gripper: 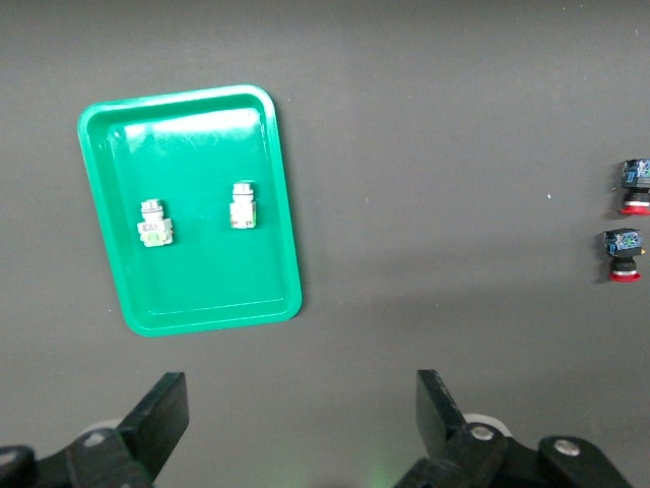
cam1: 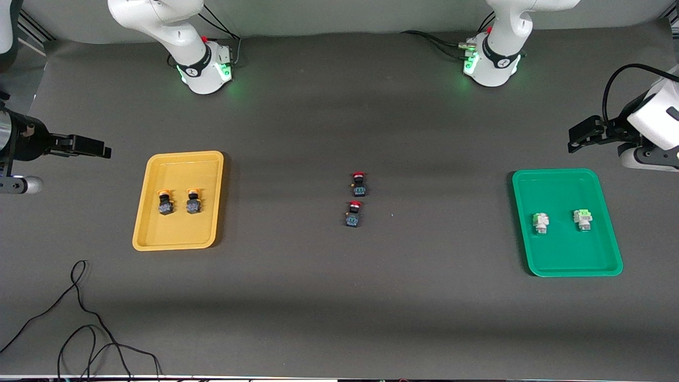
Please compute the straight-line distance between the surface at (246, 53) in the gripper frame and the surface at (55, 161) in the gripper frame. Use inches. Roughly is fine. 12 inches.
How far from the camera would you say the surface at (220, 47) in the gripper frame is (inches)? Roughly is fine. 21 inches.
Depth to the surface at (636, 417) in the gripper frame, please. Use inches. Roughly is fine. 26 inches.
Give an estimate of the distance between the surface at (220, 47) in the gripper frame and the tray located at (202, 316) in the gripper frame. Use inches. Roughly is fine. 15 inches.
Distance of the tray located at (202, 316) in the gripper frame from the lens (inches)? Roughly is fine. 23 inches.
